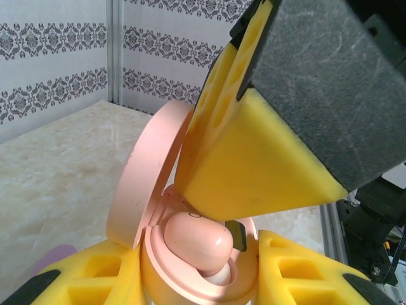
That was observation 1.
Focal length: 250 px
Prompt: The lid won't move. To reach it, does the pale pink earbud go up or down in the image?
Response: Up.

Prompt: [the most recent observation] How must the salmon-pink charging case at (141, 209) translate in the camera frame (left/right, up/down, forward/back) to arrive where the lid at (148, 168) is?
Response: Right: 0.2 cm, up: 1.1 cm, back: 0.1 cm.

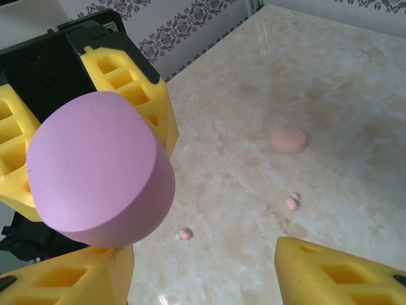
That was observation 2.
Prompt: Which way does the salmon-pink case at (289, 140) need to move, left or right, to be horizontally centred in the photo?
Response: Left.

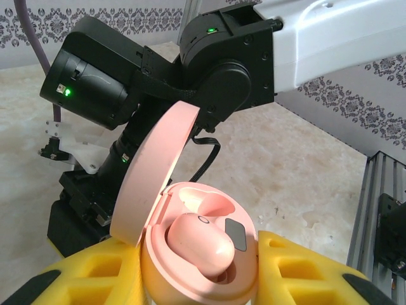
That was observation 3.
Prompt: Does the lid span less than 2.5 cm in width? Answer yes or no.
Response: Yes.

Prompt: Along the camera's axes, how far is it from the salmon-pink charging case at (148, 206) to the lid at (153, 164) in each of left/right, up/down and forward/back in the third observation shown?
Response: Right: 0.1 cm, up: 1.1 cm, forward: 0.1 cm.

